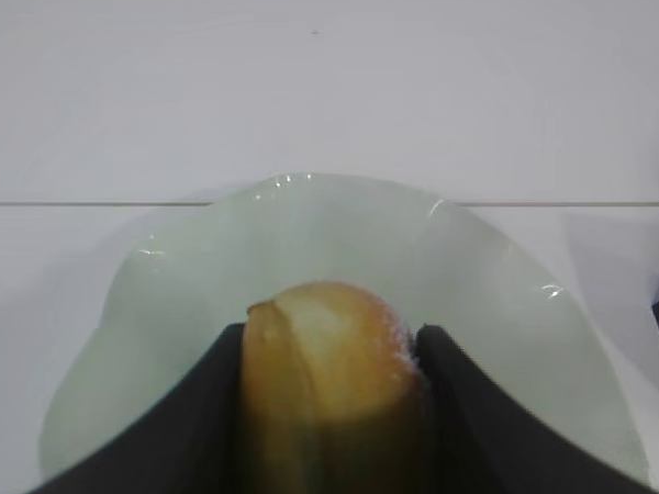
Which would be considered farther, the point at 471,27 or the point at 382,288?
the point at 471,27

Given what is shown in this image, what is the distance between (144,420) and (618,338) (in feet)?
0.977

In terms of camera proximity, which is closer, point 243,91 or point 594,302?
point 594,302

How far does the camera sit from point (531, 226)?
0.341m

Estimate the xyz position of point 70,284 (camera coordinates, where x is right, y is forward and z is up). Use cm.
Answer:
(-12.4, 26.2, -1.8)

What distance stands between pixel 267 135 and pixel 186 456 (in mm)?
281

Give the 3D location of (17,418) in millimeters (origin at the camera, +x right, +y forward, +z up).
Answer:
(-130, 229, -71)

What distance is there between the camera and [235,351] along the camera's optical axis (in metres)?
0.104

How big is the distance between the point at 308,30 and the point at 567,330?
27.7 cm

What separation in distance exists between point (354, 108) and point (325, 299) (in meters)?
0.289

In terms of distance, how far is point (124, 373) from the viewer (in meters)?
0.202

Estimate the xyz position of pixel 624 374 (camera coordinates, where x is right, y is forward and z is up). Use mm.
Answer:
(159, 299, -69)

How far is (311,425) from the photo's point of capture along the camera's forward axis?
0.084 metres

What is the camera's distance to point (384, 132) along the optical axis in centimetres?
35.9

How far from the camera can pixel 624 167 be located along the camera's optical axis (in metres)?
0.387

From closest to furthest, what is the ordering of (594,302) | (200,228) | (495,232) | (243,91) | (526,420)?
(526,420), (200,228), (495,232), (594,302), (243,91)

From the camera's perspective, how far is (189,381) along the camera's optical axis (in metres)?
0.094

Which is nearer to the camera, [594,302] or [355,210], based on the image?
[355,210]

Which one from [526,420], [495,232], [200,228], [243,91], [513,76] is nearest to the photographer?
[526,420]

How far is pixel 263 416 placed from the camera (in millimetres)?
90

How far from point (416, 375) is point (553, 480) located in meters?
0.033

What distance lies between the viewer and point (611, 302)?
32.2cm

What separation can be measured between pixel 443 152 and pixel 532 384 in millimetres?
168
